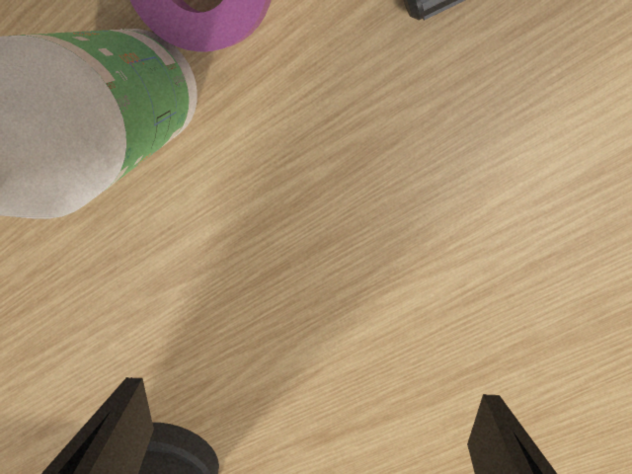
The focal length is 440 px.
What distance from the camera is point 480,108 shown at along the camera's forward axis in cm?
23.0

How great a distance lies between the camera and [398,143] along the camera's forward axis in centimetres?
24.0

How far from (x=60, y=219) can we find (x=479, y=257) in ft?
0.835

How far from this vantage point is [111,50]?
163 millimetres

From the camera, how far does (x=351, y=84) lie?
0.227 meters

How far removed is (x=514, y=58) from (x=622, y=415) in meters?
0.272

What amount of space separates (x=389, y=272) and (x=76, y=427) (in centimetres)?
27.7

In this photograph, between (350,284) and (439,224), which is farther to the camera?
(350,284)

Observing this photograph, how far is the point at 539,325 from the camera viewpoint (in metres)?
0.290

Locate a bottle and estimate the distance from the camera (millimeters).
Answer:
[84,114], 131 millimeters

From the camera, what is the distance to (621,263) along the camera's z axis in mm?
267

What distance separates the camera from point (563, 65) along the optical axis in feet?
0.721

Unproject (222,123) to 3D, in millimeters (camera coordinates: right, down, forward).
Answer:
(-50, -61, 238)

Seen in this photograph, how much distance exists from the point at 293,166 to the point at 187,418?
8.61 inches

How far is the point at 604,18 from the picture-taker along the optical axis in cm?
21.0

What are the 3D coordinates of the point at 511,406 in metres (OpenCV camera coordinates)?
(0.142, 0.123, 0.322)

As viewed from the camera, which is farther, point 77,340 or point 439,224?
point 77,340

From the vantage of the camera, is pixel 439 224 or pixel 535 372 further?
pixel 535 372
